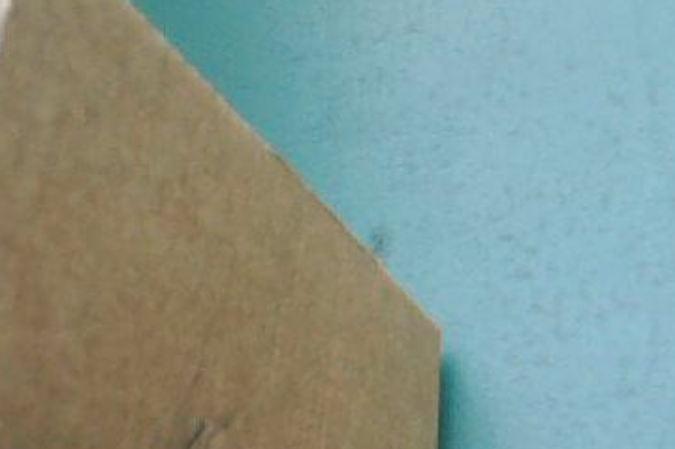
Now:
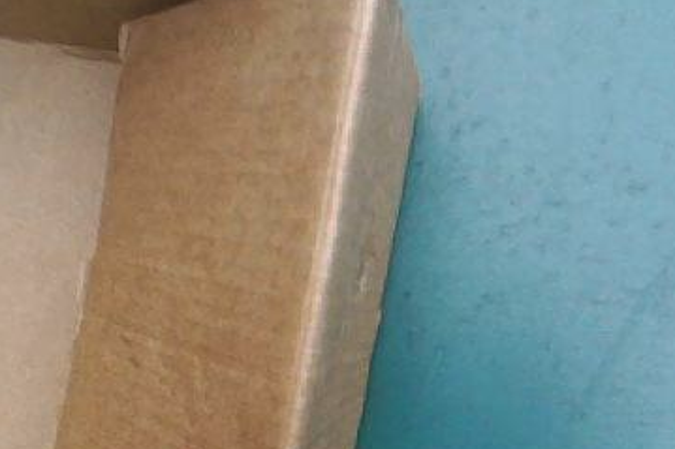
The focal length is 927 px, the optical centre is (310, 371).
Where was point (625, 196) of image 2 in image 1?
[288, 71]
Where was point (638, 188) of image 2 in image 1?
[296, 63]
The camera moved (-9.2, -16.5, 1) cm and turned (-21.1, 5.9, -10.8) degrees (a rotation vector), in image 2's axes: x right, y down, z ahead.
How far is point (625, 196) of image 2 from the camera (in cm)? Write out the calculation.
In image 1: (288, 71)
Lens distortion: small
Corrected for the turn = (288, 71) rotated by (21.1, -5.9, 10.8) degrees = (283, -390)
Parallax in y = -390 - 196 = -586 px
Pixels from centre = -390 - 371 = -761 px
Depth = (focal length × move down - pixels from centre × move ahead) / parallax = (927 × (-16.5) - (-761) × 1) / (-586) = (-15295.5 - (-761)) / (-586) = -14534.5 / (-586) = 24.8 cm
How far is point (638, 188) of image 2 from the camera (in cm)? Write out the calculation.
In image 1: (296, 63)
Lens distortion: small
Corrected for the turn = (296, 63) rotated by (21.1, -5.9, 10.8) degrees = (295, -399)
Parallax in y = -399 - 188 = -587 px
Pixels from centre = -399 - 371 = -770 px
Depth = (focal length × move down - pixels from centre × move ahead) / parallax = (927 × (-16.5) - (-770) × 1) / (-587) = (-15295.5 - (-770)) / (-587) = -14525.5 / (-587) = 24.7 cm
